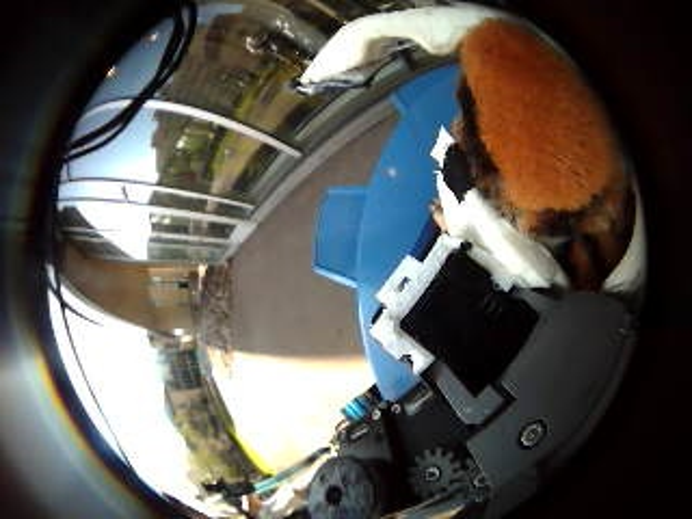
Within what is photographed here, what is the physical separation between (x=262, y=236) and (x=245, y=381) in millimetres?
3661

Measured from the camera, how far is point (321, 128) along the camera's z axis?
48.18 inches

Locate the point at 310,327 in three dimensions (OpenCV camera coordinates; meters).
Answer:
(-0.352, 0.719, 1.535)

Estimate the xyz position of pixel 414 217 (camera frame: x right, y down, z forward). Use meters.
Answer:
(0.123, -0.069, 0.279)

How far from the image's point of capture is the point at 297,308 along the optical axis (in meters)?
1.673

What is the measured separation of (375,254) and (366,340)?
184mm

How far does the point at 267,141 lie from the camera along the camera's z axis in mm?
1166

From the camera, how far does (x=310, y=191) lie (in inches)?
64.81

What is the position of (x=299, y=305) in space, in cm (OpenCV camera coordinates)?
(-48.7, 53.4, 165.5)

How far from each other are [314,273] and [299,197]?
34.73 inches

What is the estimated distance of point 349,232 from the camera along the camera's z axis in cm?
75.0

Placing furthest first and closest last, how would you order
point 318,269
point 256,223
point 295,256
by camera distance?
point 256,223, point 295,256, point 318,269

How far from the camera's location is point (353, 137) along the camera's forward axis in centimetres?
128.1

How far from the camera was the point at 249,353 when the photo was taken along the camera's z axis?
2615 mm

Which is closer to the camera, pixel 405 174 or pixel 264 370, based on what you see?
pixel 405 174

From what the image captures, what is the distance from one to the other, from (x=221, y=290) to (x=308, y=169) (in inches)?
159.68

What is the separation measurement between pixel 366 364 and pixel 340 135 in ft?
6.286

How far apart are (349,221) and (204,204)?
2426 mm

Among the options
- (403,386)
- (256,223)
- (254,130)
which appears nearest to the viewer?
(403,386)

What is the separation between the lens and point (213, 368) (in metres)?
4.168

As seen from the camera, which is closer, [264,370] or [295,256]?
[295,256]

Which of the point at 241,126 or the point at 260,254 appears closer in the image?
the point at 241,126

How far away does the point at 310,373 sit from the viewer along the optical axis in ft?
4.983
